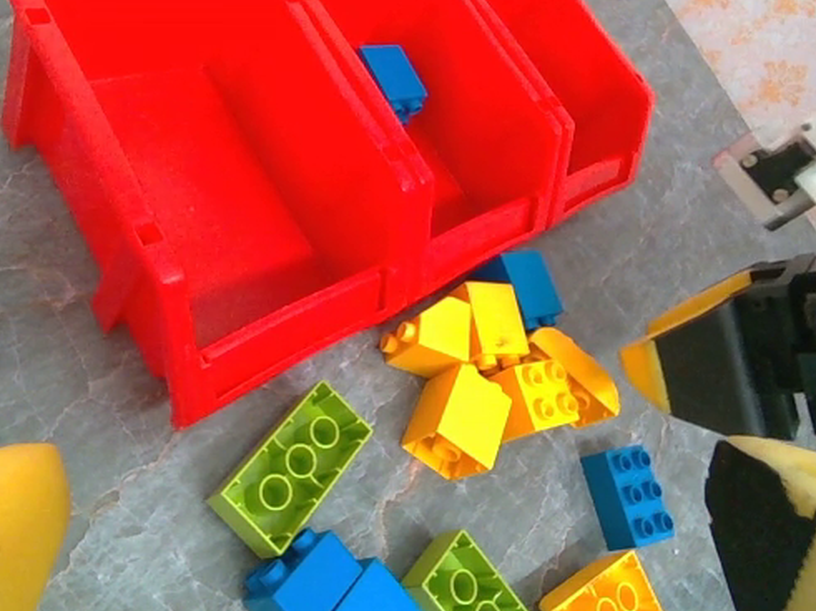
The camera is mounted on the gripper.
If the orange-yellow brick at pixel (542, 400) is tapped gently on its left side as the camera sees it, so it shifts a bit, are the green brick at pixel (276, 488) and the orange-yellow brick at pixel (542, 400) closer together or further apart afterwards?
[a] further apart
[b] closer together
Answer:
a
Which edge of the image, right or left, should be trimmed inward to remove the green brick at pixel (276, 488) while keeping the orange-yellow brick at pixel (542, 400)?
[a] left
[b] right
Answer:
a
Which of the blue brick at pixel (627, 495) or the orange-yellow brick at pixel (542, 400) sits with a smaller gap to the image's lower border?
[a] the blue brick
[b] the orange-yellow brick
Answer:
a
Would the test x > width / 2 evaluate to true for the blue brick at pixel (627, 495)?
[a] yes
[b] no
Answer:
a
